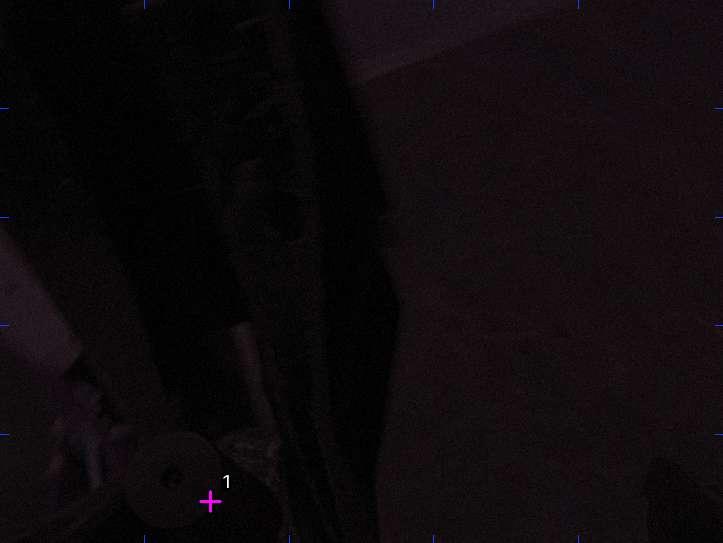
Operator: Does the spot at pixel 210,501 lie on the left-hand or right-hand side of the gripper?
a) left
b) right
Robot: a) left
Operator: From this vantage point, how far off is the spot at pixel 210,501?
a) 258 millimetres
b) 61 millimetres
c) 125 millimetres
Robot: c) 125 millimetres
